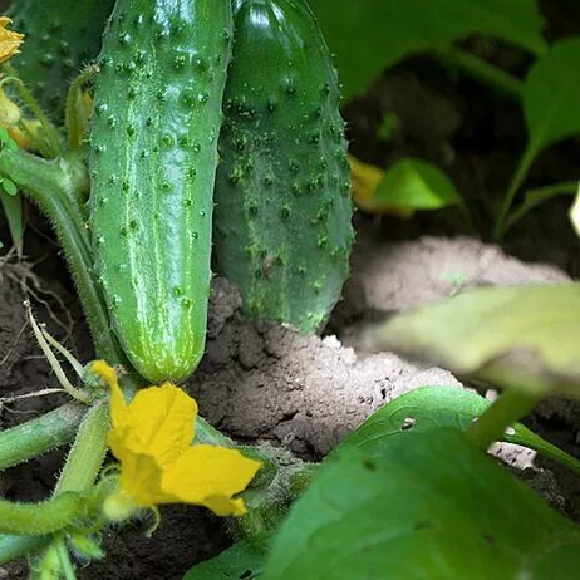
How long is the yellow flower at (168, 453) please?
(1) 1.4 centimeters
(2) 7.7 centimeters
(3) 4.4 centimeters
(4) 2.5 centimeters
3
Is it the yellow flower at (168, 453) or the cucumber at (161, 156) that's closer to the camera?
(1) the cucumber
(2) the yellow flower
2
